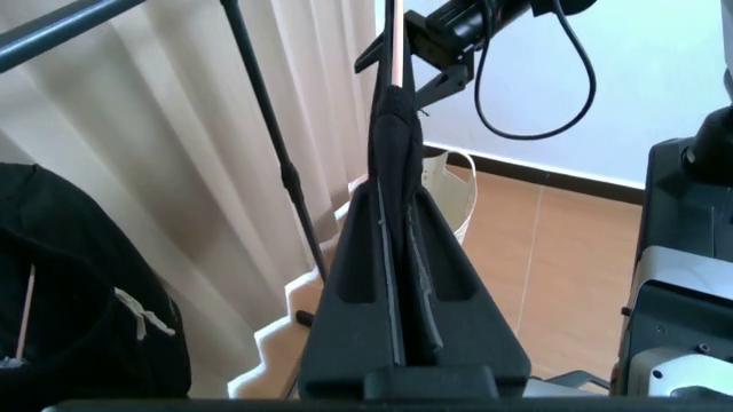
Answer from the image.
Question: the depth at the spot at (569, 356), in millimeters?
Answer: 1184 mm.

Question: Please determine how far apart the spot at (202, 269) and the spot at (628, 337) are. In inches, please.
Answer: 35.8 in.

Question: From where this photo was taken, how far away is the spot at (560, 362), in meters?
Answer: 1.177 m.

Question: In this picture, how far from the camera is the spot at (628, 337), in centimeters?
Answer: 40.1 cm.

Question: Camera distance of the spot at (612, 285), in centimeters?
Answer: 132.3 cm.

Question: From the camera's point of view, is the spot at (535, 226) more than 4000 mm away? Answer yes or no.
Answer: No.

